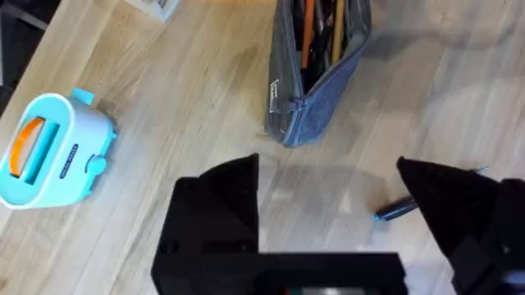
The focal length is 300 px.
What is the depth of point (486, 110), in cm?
37.6
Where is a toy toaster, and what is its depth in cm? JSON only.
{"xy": [53, 161], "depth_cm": 33.0}
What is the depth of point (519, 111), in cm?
37.2
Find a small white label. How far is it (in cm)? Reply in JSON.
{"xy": [274, 86], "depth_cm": 35.7}
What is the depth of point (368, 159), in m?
0.38
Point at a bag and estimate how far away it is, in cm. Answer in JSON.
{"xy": [299, 97], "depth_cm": 30.7}
